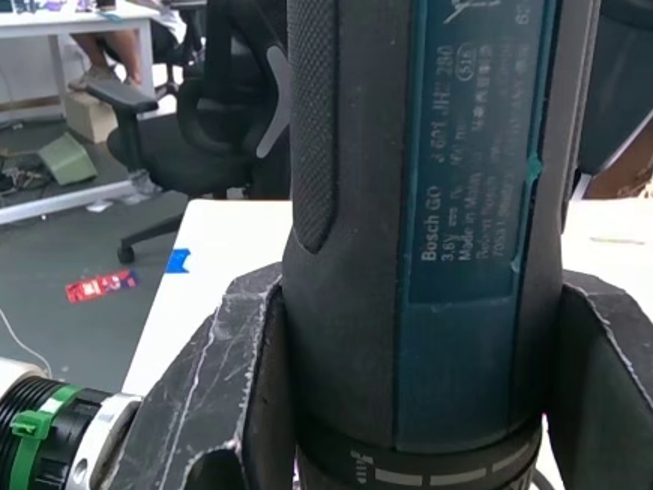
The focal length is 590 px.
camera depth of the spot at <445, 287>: 6.6 centimetres
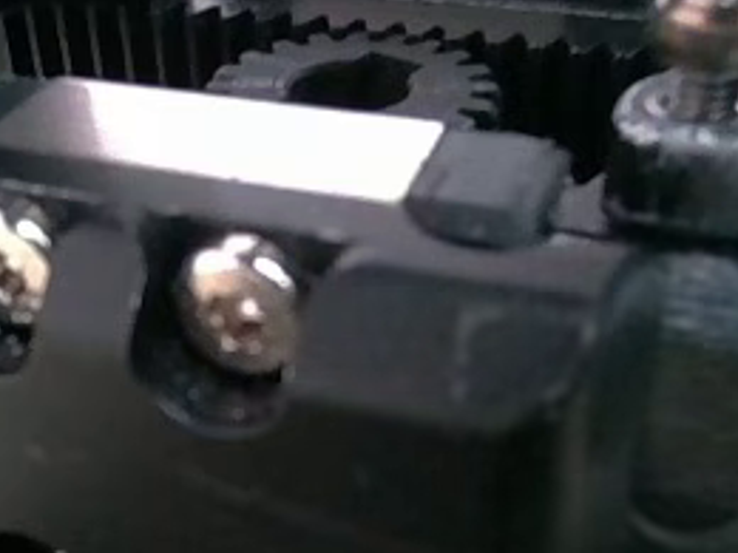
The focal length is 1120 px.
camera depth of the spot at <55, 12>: 7.5 centimetres
